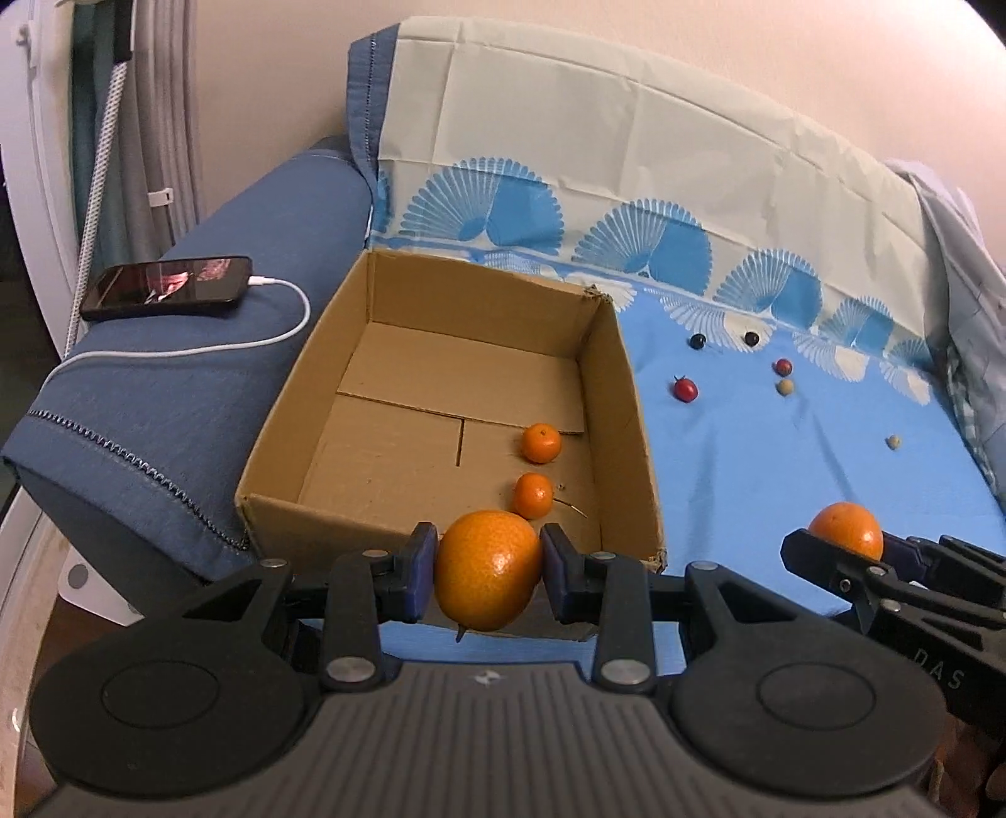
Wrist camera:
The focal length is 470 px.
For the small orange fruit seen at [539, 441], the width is 0.038 metres.
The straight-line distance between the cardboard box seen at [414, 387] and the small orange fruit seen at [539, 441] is 0.151 metres.
